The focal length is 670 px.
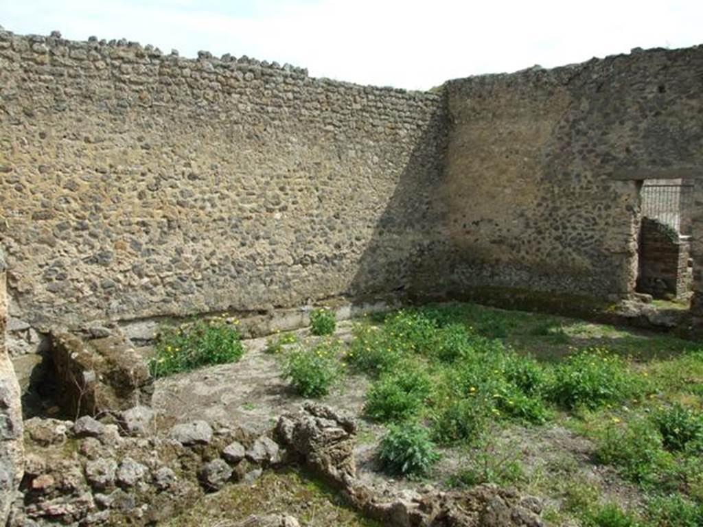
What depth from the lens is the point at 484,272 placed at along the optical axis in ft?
41.7

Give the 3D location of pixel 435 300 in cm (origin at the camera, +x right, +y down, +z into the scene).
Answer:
(158, 69, 1255)

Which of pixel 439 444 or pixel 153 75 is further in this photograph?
pixel 153 75

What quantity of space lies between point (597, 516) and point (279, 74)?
7589 millimetres

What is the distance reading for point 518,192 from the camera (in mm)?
12062

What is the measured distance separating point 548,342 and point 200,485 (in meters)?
6.34

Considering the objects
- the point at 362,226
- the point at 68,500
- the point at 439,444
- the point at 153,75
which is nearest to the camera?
the point at 68,500

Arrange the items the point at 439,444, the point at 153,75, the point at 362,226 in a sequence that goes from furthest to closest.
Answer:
1. the point at 362,226
2. the point at 153,75
3. the point at 439,444

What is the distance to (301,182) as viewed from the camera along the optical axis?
34.4 feet

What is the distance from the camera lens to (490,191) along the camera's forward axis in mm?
12414

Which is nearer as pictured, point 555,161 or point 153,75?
point 153,75

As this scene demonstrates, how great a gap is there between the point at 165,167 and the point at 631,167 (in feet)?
23.1

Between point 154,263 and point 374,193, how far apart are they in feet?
14.2

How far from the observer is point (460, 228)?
12.9 metres

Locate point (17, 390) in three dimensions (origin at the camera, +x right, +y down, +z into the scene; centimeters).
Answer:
(-154, 59, 310)

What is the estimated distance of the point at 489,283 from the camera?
496 inches

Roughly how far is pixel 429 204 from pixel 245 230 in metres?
4.23

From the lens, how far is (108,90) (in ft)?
27.0

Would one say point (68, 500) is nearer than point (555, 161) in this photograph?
Yes

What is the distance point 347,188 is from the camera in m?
11.2

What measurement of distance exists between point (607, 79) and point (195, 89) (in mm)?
6441

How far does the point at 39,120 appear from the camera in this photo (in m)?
7.73

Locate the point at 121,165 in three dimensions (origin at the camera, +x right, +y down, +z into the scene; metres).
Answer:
(-2.89, -1.24, 8.42)
